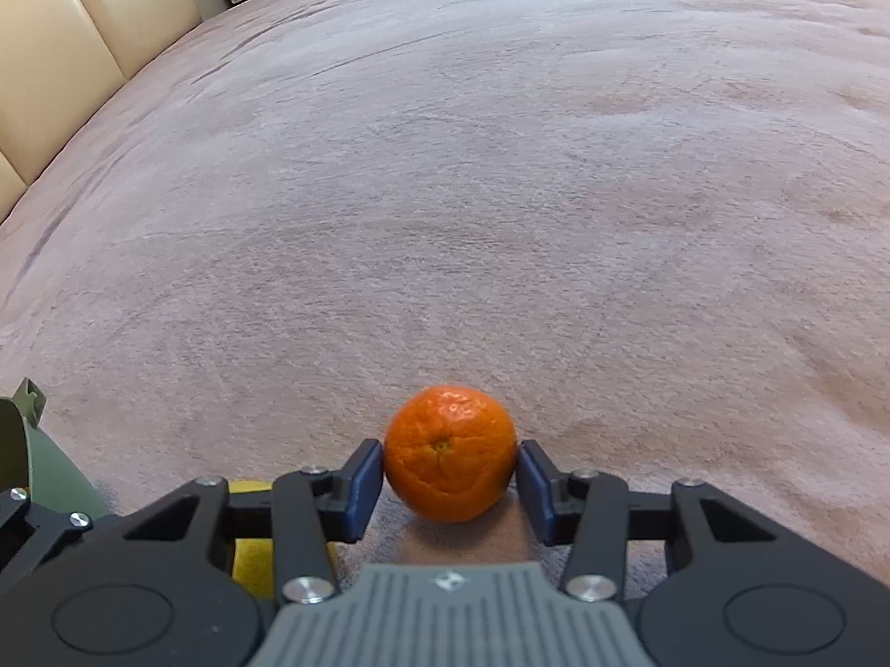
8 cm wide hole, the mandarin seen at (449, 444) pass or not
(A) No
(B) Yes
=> B
